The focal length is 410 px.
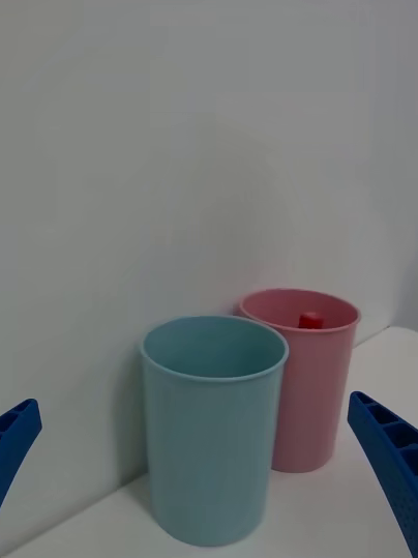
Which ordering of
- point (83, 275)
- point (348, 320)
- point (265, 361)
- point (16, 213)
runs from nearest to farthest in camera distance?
point (16, 213) < point (83, 275) < point (265, 361) < point (348, 320)

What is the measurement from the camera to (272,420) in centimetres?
44.5

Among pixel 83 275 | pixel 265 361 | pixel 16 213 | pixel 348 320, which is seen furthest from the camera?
pixel 348 320

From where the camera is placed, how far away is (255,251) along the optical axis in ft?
1.98

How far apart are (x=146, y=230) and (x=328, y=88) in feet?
1.28

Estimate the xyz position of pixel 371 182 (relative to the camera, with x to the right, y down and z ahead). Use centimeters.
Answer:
(31.5, -18.6, 79.7)

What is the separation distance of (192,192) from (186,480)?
33.0 centimetres

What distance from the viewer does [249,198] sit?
0.57m

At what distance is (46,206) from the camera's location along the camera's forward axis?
384 mm

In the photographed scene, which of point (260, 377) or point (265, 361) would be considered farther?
point (265, 361)

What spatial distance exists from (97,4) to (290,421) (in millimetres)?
517

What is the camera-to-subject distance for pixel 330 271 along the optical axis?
0.77 m

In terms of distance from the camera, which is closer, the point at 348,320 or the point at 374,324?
the point at 348,320

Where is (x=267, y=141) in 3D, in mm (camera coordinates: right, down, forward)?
(81, -190, 570)

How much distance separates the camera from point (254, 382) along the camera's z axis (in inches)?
15.47

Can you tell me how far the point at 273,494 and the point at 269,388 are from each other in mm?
212

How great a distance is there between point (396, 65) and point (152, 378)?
725mm

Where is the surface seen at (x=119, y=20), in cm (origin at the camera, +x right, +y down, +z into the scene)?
(-8.6, -24.8, 39.3)

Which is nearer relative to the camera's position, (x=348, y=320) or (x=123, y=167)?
(x=123, y=167)

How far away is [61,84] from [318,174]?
43.2cm

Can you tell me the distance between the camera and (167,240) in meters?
0.49

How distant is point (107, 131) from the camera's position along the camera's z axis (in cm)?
41.0

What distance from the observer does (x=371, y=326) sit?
96.8cm
